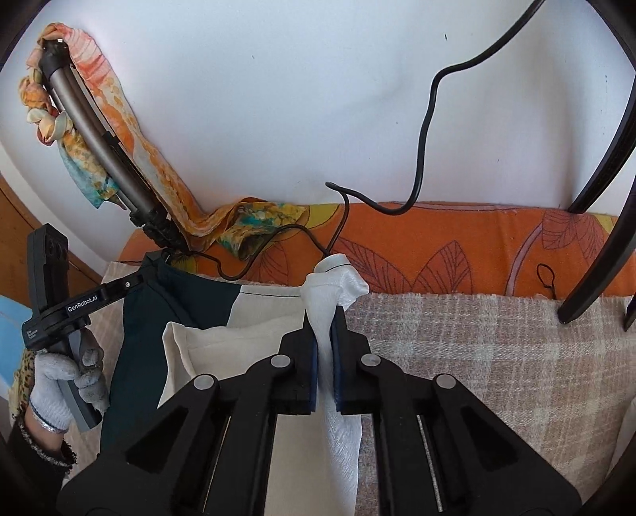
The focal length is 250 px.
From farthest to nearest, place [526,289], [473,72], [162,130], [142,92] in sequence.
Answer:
[162,130]
[142,92]
[526,289]
[473,72]

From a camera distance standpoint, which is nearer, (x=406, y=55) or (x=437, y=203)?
(x=406, y=55)

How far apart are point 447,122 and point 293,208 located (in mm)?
125

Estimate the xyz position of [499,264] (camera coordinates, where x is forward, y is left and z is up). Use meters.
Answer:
(0.108, -0.098, -0.007)

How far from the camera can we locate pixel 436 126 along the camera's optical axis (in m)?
0.106

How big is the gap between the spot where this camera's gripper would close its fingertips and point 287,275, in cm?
3.8

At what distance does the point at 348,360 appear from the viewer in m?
0.082

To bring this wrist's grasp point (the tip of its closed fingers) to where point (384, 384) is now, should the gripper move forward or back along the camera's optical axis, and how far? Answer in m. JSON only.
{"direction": "back", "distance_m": 0.063}

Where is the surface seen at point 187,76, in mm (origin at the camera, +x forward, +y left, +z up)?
(108, 84, 110)

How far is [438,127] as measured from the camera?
10.6cm

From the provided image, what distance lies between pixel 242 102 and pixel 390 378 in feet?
0.516

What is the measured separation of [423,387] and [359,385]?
0.071 feet

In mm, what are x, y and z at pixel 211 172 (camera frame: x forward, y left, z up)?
(186, 92, 66)

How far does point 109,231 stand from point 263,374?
0.571 metres

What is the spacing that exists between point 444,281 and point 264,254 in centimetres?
11.7

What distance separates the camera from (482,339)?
8.9 cm

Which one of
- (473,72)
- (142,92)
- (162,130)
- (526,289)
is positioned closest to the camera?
(473,72)

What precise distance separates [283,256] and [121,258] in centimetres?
31.8

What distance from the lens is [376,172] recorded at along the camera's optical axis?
145 millimetres

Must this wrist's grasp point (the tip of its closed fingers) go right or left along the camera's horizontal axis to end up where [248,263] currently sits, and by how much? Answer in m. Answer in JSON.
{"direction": "left", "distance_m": 0.052}

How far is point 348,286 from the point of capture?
0.123 m

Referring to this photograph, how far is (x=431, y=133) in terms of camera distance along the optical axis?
4.34 inches

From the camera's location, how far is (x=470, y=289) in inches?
4.24

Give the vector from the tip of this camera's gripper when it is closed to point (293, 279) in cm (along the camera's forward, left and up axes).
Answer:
(2.0, 1.8, 1.9)

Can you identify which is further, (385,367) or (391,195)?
(391,195)

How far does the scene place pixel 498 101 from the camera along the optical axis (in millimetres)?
78
